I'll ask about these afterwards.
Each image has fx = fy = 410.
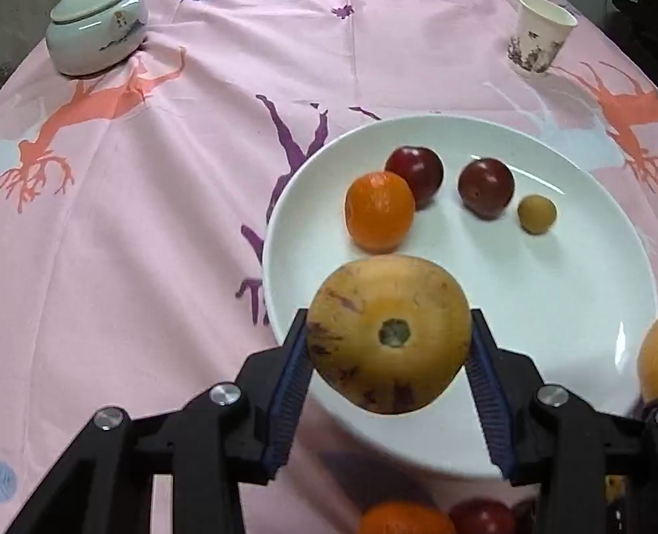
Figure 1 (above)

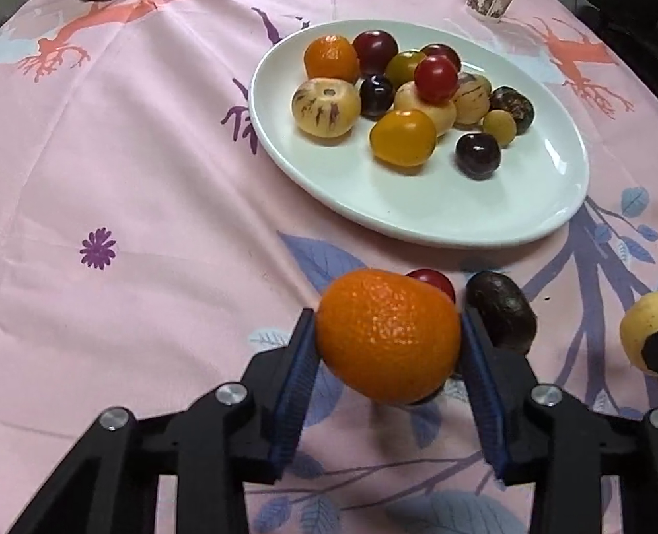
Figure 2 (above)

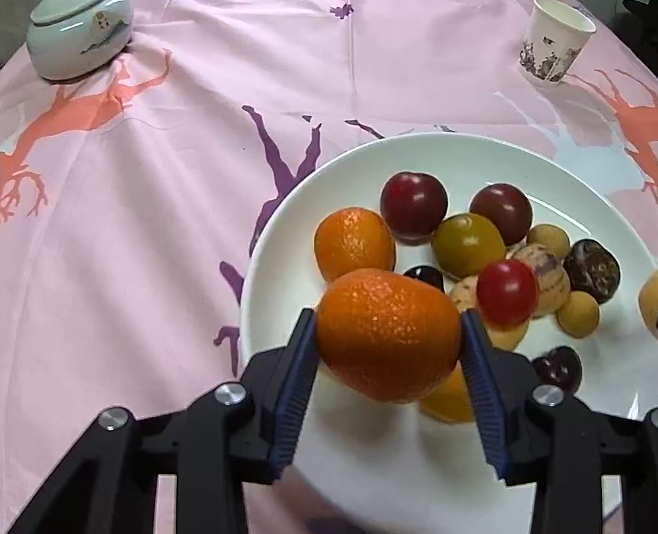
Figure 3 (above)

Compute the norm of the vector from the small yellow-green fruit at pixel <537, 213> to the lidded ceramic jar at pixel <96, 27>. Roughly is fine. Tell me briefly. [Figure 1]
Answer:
Roughly 47 cm.
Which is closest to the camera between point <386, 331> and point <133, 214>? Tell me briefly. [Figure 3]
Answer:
That's point <386, 331>.
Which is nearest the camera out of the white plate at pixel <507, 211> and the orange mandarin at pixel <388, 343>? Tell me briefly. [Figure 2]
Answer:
The orange mandarin is in front.
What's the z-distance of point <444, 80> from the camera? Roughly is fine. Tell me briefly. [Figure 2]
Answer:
Its depth is about 24 cm.
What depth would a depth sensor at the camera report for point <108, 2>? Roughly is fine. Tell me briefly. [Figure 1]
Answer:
33 cm.
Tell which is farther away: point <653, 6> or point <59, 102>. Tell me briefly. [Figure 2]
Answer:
The farther one is point <653, 6>.
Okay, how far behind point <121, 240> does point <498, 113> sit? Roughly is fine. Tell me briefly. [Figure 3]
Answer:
8 cm, approximately.
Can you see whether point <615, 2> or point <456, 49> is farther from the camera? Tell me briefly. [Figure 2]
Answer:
point <615, 2>
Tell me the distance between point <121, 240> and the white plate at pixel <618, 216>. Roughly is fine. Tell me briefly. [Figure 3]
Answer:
Looks like 34 cm.
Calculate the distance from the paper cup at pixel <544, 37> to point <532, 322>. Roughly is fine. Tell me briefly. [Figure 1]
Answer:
31 cm
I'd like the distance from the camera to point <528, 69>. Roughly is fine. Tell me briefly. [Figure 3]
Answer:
Close to 35 cm.
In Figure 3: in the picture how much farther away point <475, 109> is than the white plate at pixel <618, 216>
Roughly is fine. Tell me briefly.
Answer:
By about 10 cm.
